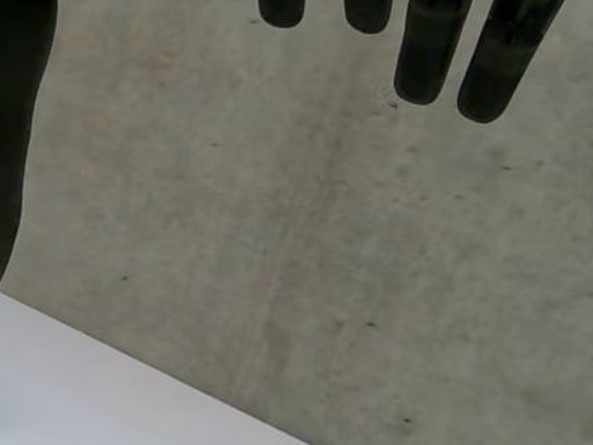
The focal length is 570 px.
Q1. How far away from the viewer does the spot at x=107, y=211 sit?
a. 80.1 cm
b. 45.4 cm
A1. a

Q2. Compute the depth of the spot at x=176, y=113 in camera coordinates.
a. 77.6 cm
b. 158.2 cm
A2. a

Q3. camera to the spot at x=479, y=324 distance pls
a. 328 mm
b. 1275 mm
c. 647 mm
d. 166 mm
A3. c

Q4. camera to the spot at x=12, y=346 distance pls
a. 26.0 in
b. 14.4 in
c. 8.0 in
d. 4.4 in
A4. a

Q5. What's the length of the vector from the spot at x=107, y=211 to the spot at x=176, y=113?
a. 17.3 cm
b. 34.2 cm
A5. a

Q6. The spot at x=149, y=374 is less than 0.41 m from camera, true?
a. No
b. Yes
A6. a

